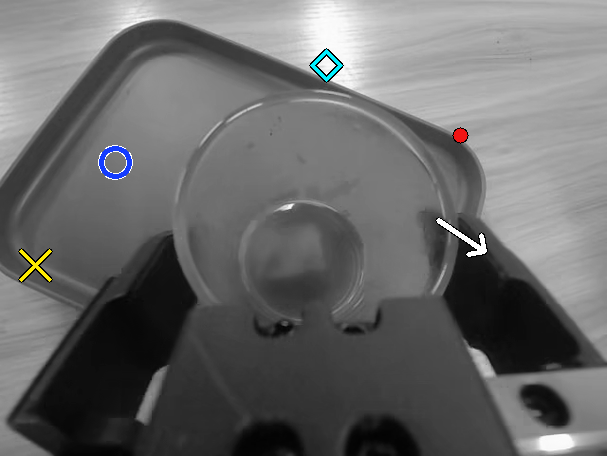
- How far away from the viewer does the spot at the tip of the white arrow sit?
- 0.080 m
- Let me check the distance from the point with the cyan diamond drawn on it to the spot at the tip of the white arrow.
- 0.169 m
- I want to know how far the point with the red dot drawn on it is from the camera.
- 0.186 m
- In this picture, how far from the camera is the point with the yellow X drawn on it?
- 0.139 m
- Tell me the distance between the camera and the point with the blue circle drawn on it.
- 0.157 m
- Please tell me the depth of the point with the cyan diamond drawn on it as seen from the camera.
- 0.189 m
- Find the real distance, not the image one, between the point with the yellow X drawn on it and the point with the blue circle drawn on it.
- 0.066 m
